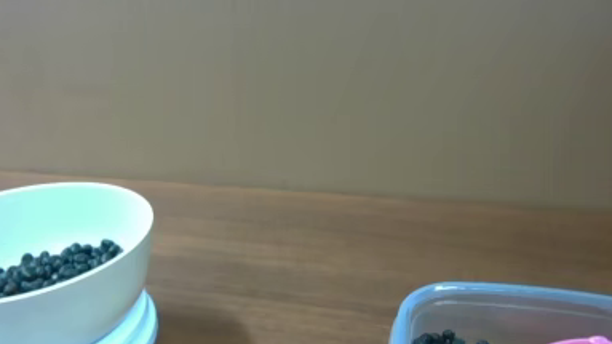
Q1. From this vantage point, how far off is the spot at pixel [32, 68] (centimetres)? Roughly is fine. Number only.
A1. 67

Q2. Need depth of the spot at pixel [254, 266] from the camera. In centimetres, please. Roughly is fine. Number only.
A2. 49

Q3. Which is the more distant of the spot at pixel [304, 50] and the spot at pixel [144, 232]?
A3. spot at pixel [304, 50]

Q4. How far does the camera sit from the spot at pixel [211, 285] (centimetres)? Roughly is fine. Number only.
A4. 46

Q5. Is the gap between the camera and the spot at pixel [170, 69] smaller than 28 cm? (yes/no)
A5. No

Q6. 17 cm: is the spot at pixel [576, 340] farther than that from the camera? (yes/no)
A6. Yes

